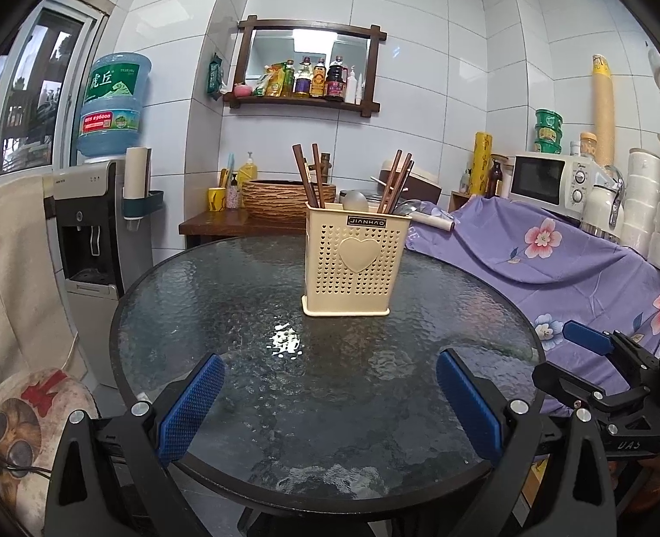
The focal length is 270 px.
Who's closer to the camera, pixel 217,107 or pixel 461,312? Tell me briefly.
Pixel 461,312.

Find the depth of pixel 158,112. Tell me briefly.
72.9 centimeters.

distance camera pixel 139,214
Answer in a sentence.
Pixel 139,214 sits about 67.8 centimeters away.

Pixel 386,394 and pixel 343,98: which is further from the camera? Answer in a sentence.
Pixel 343,98 is the more distant one.

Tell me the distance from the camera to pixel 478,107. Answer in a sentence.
It's 118.3 centimeters away.

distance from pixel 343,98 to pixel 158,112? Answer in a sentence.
I get 81.6 centimeters.

